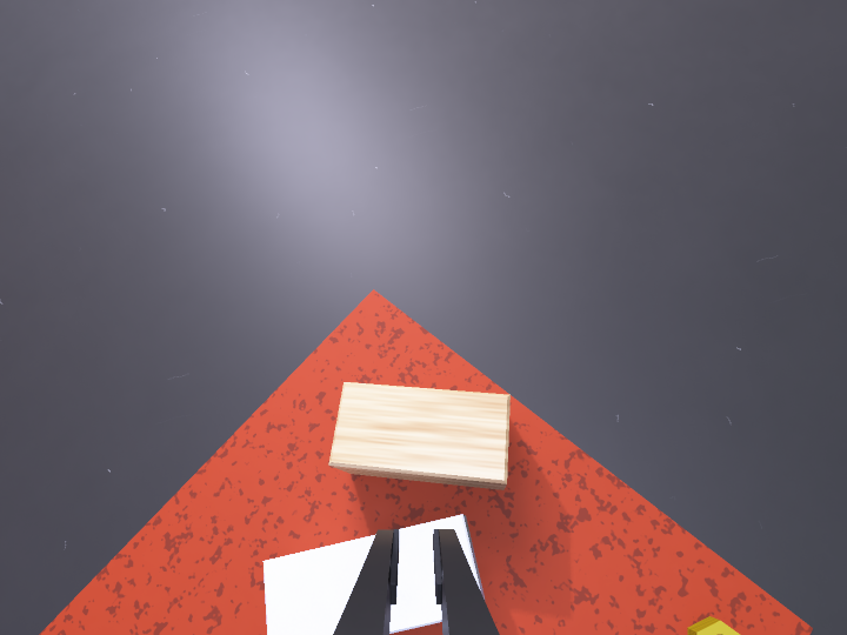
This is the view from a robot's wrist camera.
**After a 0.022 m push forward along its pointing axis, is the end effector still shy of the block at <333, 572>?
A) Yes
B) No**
A)

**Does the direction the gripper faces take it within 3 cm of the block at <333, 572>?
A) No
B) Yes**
A)

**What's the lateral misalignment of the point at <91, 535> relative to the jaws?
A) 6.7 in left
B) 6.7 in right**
A)

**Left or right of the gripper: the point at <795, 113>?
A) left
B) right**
B)

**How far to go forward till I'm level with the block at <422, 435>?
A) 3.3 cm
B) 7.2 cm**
B)

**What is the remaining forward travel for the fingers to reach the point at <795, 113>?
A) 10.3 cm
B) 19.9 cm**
B)

